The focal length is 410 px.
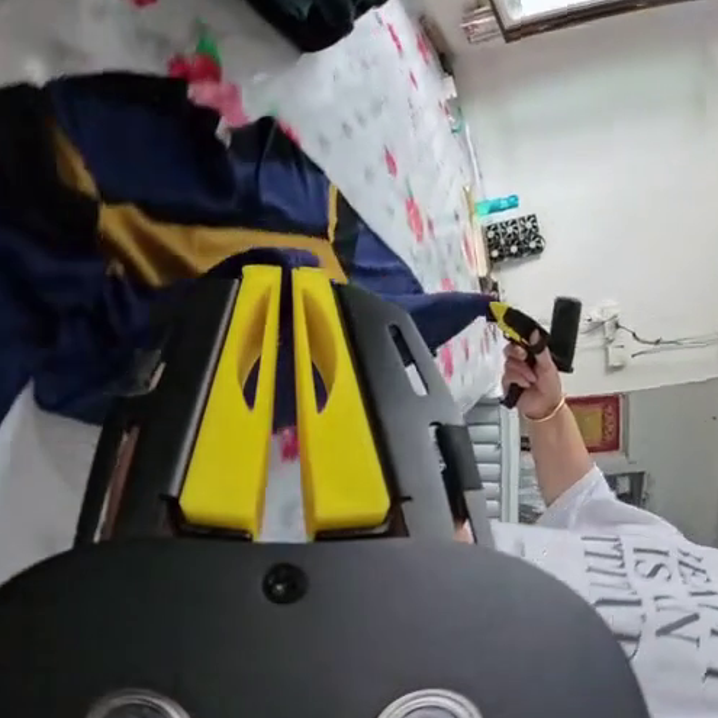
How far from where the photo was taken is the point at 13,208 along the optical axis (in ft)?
0.624

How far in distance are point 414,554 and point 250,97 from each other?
1.765 ft

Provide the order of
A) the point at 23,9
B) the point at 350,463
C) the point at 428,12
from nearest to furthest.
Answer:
1. the point at 350,463
2. the point at 23,9
3. the point at 428,12

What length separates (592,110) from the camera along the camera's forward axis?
65.91 inches

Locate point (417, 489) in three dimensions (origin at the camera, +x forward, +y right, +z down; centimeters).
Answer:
(7.3, 1.1, 2.4)

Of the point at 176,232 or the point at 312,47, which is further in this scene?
the point at 312,47

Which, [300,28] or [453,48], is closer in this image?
[300,28]

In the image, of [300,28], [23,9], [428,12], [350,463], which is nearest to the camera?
[350,463]

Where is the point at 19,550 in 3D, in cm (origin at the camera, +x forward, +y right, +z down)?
(20.5, -22.0, 14.8)

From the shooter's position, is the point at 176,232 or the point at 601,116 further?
the point at 601,116

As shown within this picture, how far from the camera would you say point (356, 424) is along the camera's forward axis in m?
0.081

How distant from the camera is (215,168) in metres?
0.332

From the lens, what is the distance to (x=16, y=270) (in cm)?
20.1

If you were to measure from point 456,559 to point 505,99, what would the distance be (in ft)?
7.823

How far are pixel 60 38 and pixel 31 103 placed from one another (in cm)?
9.4

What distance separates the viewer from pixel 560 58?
5.402 ft

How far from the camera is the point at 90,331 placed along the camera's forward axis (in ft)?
0.816

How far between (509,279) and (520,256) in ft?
0.426

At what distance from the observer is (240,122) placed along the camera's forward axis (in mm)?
415

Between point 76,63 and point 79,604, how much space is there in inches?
15.11

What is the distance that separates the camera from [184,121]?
12.21 inches

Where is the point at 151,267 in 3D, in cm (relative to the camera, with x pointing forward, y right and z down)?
(27.6, -15.7, -6.5)

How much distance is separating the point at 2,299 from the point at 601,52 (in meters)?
2.555
